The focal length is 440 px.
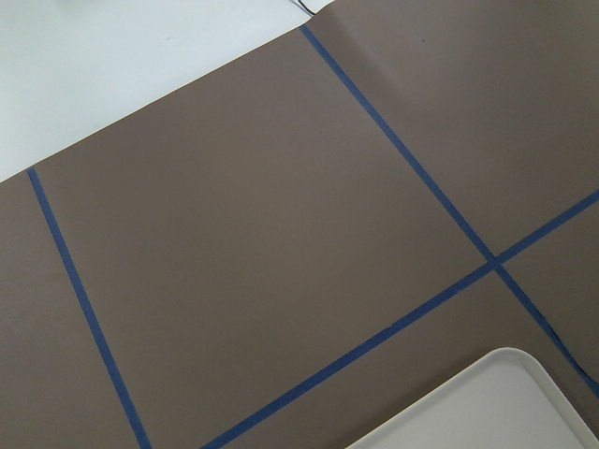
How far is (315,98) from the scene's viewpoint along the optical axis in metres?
0.553

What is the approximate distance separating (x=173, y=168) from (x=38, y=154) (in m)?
0.284

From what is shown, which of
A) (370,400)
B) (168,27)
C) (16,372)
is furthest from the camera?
(168,27)

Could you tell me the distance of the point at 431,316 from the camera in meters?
0.450

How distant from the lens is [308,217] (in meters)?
0.497

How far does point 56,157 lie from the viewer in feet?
1.792

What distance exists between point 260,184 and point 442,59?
0.943 feet

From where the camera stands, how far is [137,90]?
2.302 ft

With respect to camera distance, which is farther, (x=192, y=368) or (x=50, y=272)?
(x=50, y=272)

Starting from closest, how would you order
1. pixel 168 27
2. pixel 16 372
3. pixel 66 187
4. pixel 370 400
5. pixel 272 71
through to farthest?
pixel 370 400, pixel 16 372, pixel 66 187, pixel 272 71, pixel 168 27

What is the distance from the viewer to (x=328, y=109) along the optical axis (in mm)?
546

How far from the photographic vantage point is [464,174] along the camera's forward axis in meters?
0.504

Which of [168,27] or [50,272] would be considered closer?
[50,272]

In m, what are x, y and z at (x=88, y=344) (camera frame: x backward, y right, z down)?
(-0.463, -0.225, 0.125)

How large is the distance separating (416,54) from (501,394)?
415 millimetres

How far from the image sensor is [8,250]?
1.663ft

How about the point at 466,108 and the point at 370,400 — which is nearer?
the point at 370,400

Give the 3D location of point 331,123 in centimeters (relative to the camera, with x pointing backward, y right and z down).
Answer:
(-53.9, 3.9, -12.9)

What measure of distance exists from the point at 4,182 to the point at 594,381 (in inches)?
27.35

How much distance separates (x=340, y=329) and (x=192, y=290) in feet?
0.543

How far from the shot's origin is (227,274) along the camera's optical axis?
0.480 meters

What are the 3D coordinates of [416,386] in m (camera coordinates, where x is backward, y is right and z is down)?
(-0.428, 0.114, 0.157)

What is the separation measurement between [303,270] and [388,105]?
23.6cm
